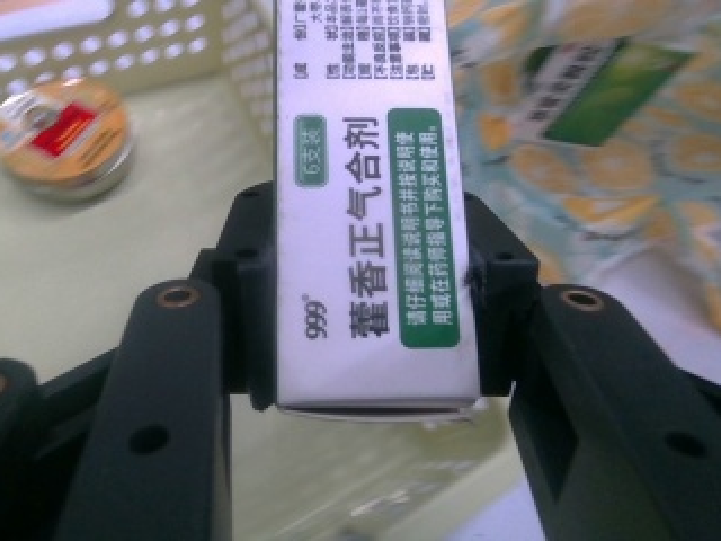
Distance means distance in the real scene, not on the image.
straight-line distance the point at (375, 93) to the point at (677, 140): 34.4cm
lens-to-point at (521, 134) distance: 33.3cm
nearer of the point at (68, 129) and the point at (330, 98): The point at (330, 98)
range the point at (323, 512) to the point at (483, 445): 8.8cm
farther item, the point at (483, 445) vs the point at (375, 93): The point at (483, 445)
